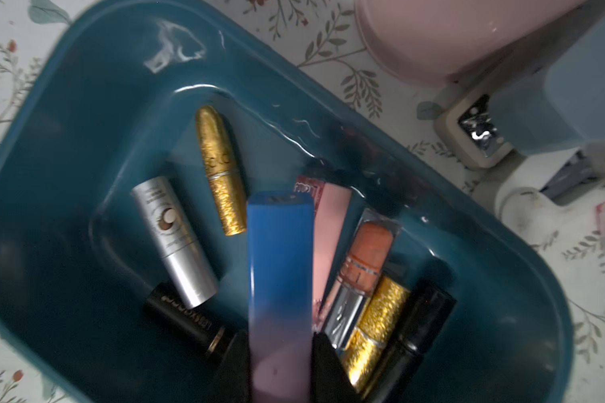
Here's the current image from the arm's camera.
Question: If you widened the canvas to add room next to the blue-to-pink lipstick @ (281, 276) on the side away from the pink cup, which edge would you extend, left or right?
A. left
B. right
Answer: A.

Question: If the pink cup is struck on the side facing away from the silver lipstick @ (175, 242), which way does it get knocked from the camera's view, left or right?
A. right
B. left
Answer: B.

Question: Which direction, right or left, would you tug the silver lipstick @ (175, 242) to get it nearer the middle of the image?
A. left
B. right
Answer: B.

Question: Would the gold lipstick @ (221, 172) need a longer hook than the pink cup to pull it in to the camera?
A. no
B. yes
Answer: B.

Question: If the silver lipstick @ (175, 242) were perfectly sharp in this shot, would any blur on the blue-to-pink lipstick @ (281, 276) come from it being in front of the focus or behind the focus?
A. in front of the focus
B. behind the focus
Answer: A.

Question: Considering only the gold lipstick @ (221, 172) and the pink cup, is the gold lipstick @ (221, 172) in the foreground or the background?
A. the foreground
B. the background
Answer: B.

